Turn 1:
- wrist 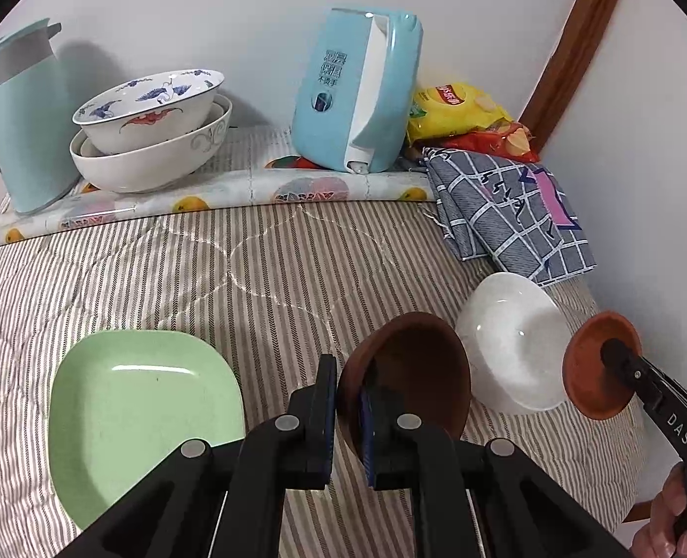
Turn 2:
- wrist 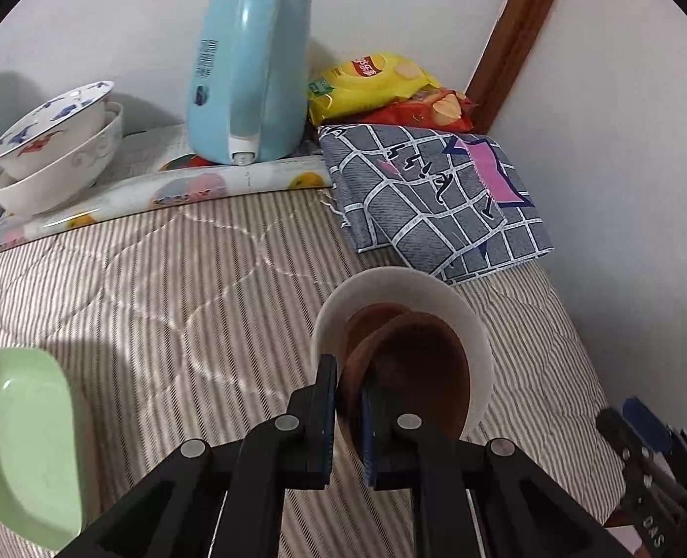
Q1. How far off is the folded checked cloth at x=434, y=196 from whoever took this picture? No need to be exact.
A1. Approximately 12 inches.

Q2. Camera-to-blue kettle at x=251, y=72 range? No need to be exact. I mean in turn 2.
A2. Looks like 7 inches.

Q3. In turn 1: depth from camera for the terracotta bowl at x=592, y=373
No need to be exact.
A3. 6 inches from the camera.

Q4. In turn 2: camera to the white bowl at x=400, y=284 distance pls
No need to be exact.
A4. The depth is 8 inches.

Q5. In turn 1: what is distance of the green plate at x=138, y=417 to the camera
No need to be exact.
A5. The camera is 6 inches from the green plate at x=138, y=417.

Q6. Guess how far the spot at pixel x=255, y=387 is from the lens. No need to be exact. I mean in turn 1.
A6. 8 inches, roughly.

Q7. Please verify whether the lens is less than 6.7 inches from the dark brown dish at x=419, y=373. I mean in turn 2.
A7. Yes

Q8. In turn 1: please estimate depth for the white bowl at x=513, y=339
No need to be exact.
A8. Approximately 10 inches.

